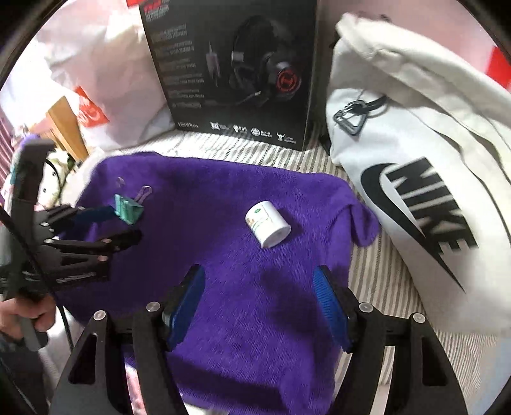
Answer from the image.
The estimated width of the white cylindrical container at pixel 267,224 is 2.8 cm.
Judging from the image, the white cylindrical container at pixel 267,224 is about 4.0 cm long.
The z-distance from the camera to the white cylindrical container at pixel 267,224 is 16.1 cm.
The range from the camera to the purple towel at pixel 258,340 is 13.8 cm.
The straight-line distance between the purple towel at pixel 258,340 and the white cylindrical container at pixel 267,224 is 9.8 cm.
